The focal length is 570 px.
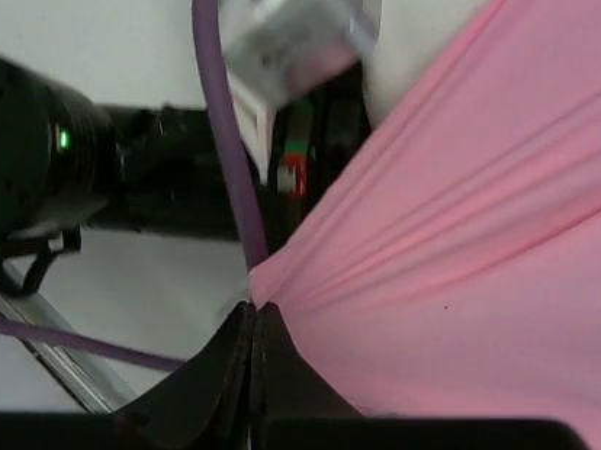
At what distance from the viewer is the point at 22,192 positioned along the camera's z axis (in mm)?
171

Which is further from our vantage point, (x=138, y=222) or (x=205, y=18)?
(x=138, y=222)

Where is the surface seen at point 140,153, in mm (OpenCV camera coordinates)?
(-64, -29, 227)

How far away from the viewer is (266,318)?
0.13 m

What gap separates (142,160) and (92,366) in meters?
0.29

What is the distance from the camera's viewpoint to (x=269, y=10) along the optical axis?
16.5 cm

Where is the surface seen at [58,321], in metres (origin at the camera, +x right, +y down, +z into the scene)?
(-0.200, 0.080, 0.459)

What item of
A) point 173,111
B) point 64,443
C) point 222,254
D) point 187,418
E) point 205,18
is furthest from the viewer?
point 222,254

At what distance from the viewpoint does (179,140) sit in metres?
0.23

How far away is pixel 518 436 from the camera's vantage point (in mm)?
34

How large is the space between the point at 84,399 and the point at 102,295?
8.9cm

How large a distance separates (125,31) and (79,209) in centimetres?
29.5

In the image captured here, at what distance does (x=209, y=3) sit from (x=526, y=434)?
15.7 cm

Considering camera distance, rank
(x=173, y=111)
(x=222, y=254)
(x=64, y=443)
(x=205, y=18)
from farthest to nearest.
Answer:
(x=222, y=254), (x=173, y=111), (x=205, y=18), (x=64, y=443)

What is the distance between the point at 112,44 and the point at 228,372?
16.48 inches

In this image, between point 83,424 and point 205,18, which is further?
point 205,18

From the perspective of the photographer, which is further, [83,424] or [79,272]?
[79,272]

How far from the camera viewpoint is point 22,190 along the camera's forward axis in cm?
17.0

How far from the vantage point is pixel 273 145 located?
0.671 feet

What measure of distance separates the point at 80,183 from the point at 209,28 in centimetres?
7.1

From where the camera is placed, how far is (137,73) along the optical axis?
45.1cm

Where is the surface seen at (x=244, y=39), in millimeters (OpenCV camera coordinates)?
(-17, -55, 172)

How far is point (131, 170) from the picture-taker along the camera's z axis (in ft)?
0.74
